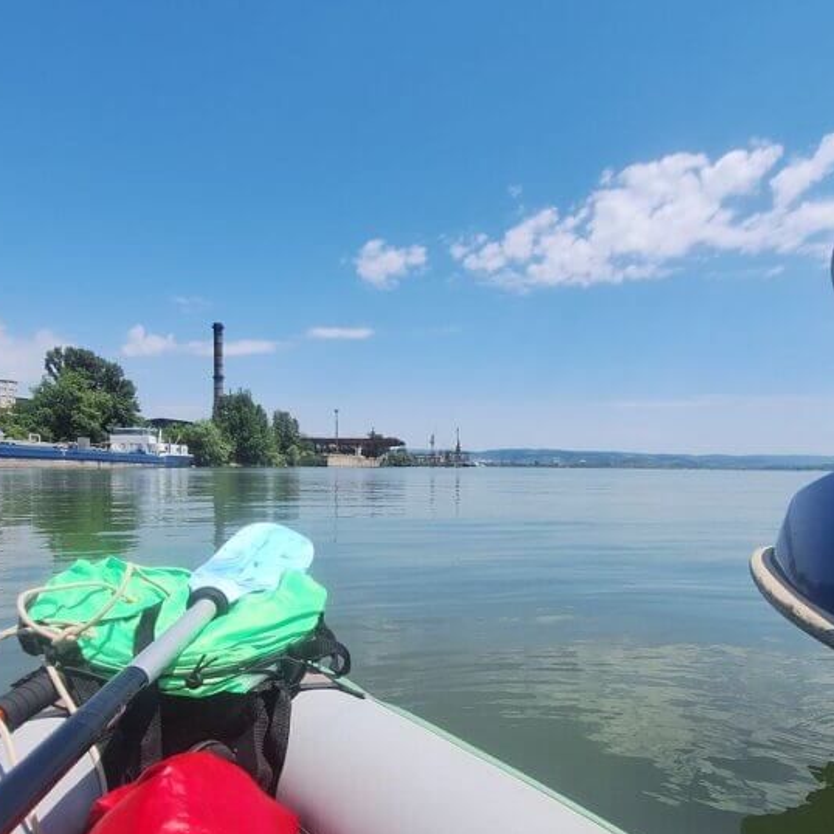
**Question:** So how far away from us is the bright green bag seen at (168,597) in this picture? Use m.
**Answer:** Roughly 1.107 m.

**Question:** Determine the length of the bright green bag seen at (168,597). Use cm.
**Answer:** About 39.8 cm, I think.

